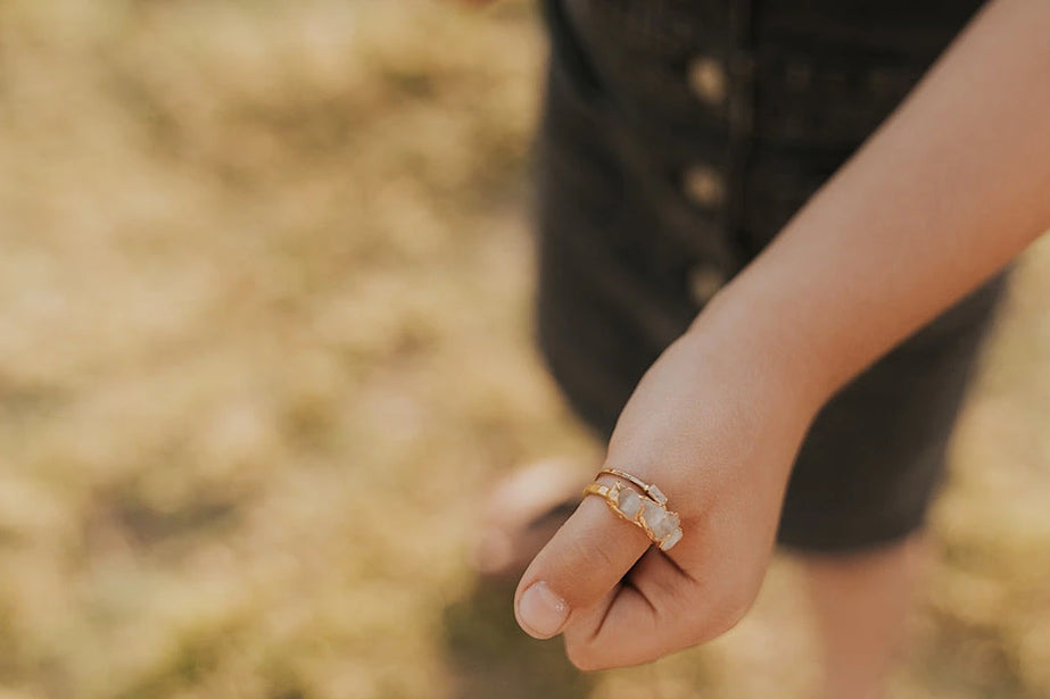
Question: i need the depth for the stacked ring seen at (x=639, y=507)
A) 337 mm
B) 106 mm
C) 189 mm
Answer: A) 337 mm

Question: What would a ruler say the stacked ring seen at (x=639, y=507) is, lengthwise?
Answer: 23 mm

